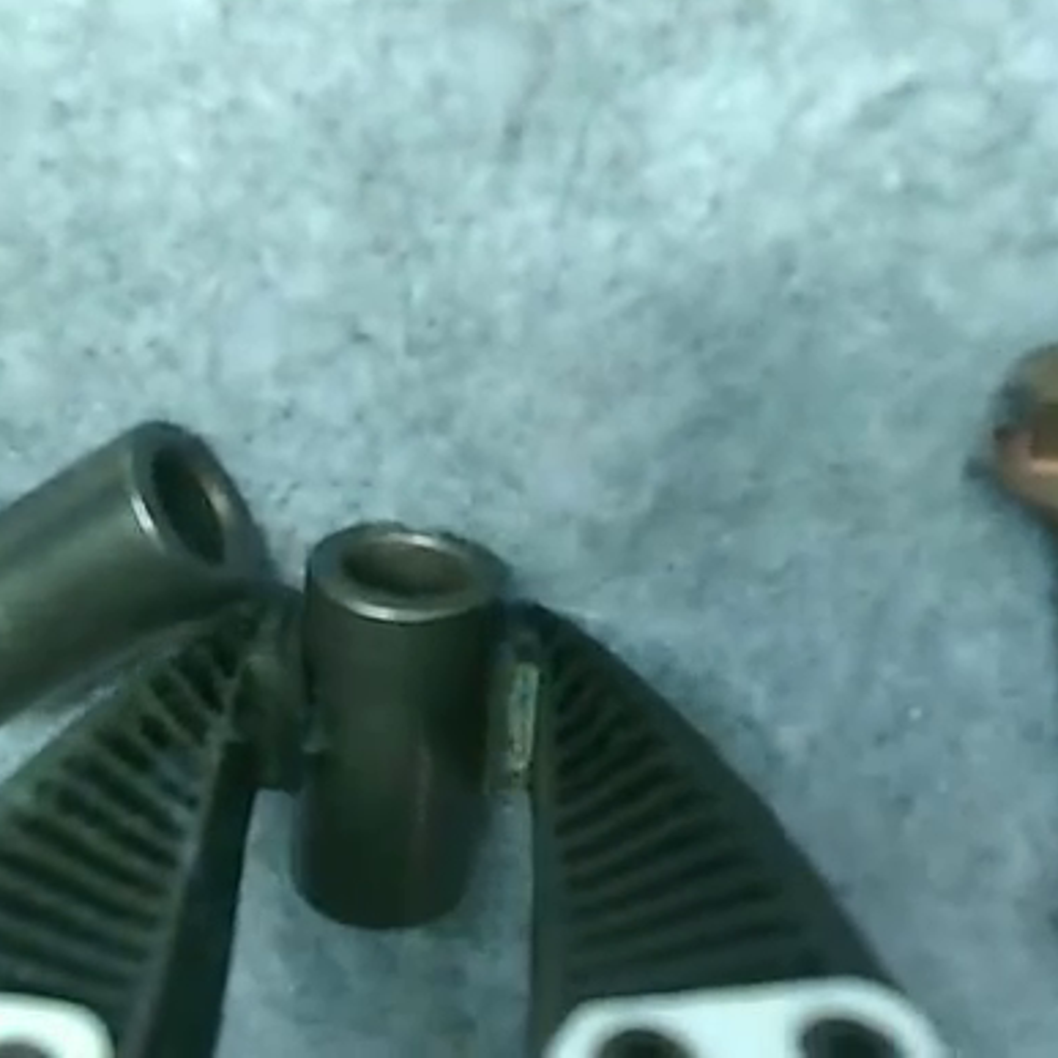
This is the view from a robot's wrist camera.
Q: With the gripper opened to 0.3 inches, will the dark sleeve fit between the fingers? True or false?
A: false
